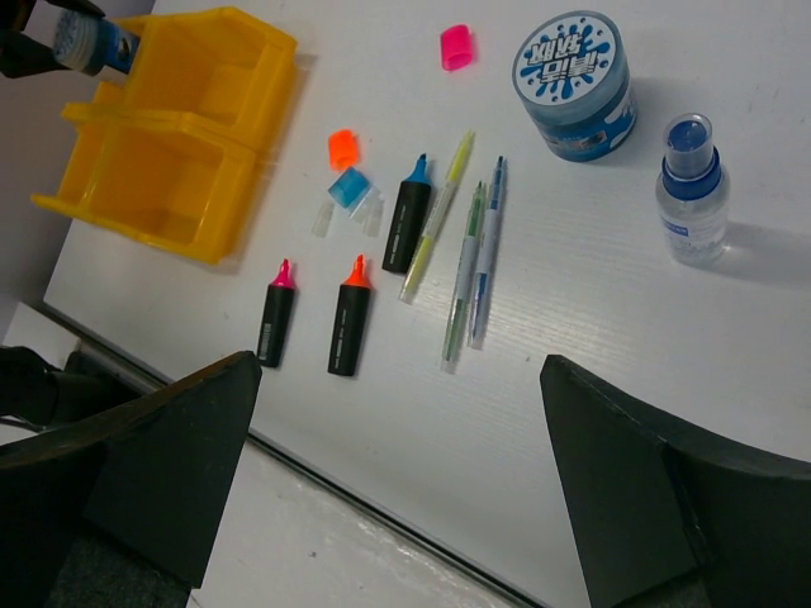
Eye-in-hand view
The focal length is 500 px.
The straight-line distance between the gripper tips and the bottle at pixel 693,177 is 151 mm.
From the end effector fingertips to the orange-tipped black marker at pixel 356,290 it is 256 mm.
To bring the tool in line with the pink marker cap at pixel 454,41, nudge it right.
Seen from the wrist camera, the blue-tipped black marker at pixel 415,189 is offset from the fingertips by 3 mm to the right.
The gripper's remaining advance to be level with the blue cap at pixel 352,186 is 275 mm.
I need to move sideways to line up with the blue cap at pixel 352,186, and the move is 52 mm to the left.
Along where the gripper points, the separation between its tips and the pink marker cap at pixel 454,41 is 345 mm.
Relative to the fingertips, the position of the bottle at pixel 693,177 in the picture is higher.
